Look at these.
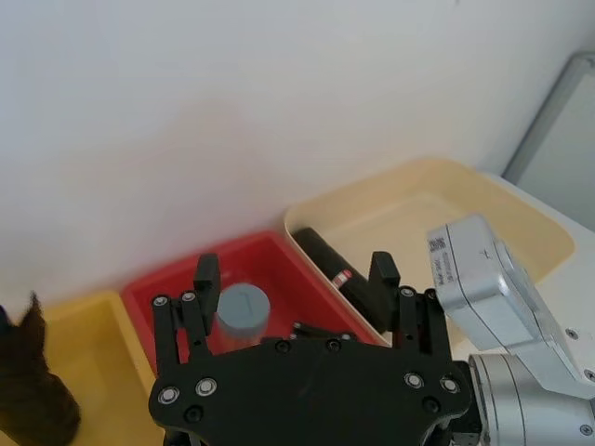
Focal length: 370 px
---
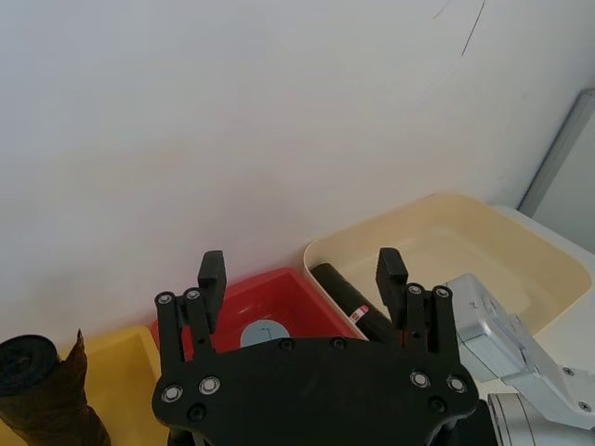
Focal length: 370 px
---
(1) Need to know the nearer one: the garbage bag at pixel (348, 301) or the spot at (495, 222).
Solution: the garbage bag at pixel (348, 301)
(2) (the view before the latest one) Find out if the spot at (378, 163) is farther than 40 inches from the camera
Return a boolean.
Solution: false
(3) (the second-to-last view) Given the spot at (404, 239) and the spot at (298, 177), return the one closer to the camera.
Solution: the spot at (298, 177)
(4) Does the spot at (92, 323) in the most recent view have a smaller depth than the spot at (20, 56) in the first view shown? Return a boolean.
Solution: false
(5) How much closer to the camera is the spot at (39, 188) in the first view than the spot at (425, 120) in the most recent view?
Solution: 8.3 inches
